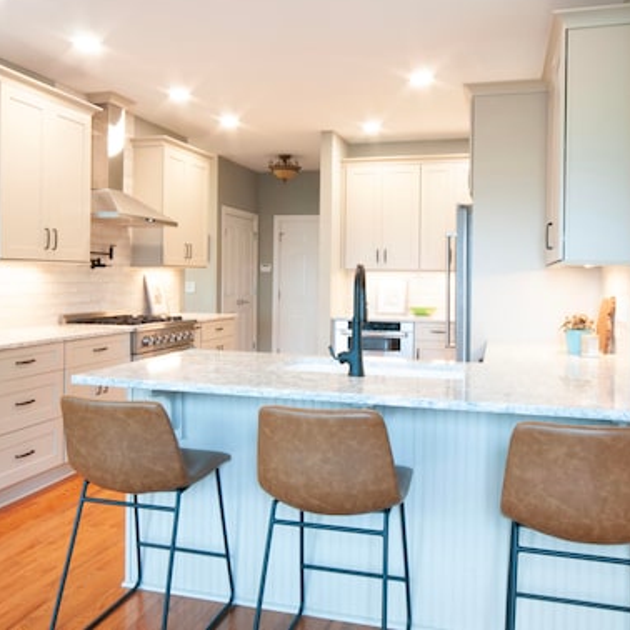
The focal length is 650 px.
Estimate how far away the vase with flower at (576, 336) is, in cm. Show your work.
Edges: (577, 313), (577, 355)
Real size ≈ 23.4 cm
Size in the image = 355 − 313 = 42 px
Distance = focal length × real size ÷ size in the image = 650 × 23.4 ÷ 42 = 362.1 cm
